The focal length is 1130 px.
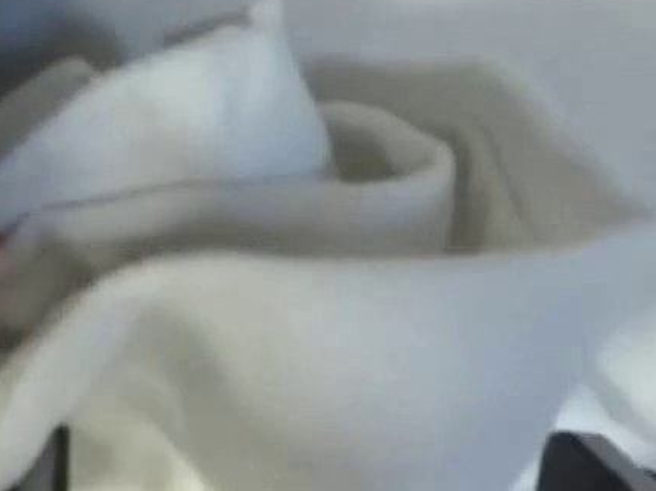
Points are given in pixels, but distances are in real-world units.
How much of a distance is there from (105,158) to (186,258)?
0.019 m

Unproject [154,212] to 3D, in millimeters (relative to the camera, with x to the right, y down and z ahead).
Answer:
(-24, -5, 154)

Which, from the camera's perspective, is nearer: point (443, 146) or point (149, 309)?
point (149, 309)

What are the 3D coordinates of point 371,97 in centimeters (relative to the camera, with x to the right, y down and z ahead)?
(0.6, -2.2, 17.9)

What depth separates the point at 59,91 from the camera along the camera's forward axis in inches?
6.16

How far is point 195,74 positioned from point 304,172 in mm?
21

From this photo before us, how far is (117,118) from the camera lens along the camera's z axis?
0.151m

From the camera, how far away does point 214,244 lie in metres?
0.156

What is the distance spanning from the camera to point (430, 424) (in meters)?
0.166

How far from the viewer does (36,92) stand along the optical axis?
160 mm

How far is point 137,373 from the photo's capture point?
0.151 metres

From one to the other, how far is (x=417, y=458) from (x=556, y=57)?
0.063 metres

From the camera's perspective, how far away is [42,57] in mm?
168

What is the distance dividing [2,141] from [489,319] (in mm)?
72

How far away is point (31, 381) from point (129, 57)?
0.056 meters

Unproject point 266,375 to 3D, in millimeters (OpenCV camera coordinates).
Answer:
(-8, 18, 154)

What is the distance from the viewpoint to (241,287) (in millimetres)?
148

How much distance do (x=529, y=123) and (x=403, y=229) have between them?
0.029m

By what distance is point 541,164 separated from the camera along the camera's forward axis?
0.590 ft
